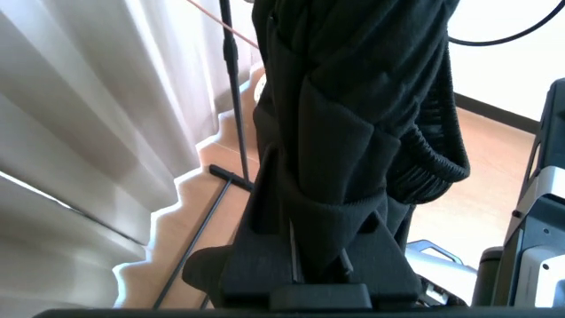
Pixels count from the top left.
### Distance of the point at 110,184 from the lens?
Its depth is about 0.909 metres.

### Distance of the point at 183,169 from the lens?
Its depth is about 1.319 metres.

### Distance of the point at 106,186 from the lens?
Its depth is about 0.882 metres.

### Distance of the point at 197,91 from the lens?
Its depth is about 1.172 metres.

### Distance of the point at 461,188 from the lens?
Its depth is about 1.259 metres.

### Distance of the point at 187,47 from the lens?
Its depth is about 0.988 metres.

